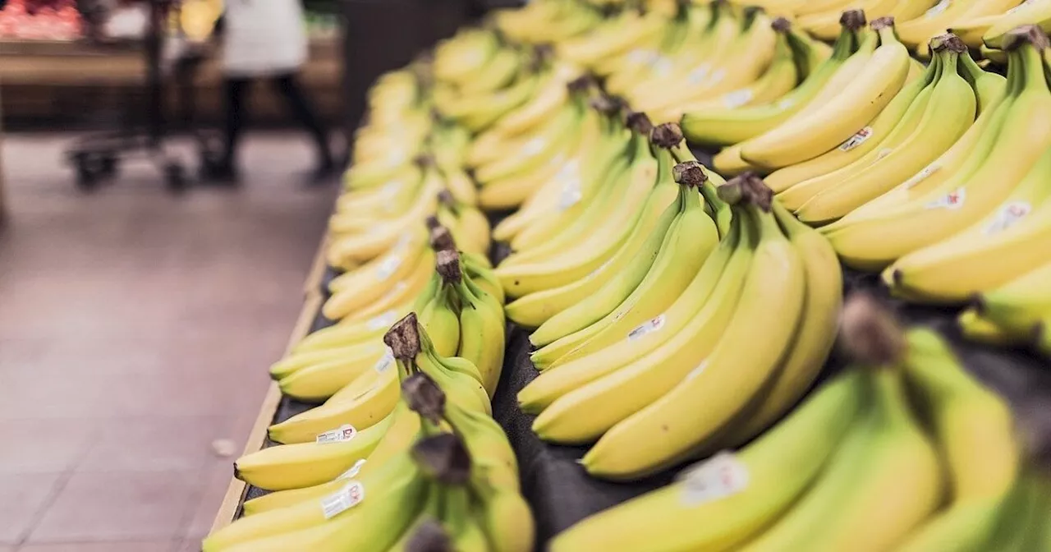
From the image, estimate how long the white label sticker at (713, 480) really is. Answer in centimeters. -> 3.3cm
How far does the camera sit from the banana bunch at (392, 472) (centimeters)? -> 75.3cm
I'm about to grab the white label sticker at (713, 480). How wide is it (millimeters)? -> 19mm
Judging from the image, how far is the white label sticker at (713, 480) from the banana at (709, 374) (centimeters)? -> 8.4cm
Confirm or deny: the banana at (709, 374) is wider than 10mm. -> yes
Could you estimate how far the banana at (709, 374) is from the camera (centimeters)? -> 74.4cm
